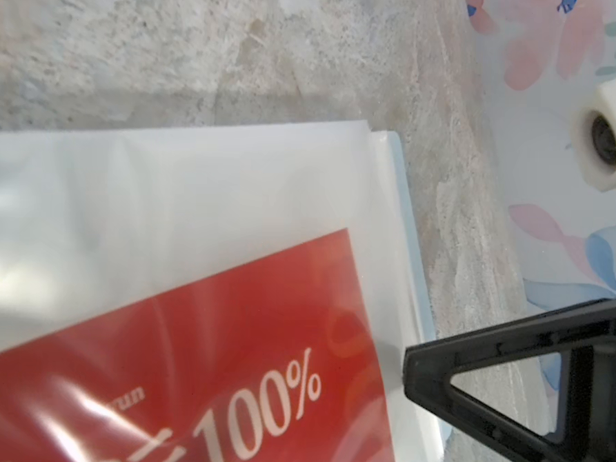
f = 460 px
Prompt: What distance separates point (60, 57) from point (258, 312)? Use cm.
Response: roughly 7.1 cm

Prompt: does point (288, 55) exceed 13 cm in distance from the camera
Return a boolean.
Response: true

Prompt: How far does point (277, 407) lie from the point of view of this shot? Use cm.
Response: roughly 12.1 cm

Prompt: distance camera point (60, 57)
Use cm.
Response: roughly 10.2 cm

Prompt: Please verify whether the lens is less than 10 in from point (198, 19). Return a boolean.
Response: true

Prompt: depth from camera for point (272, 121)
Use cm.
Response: roughly 15.7 cm

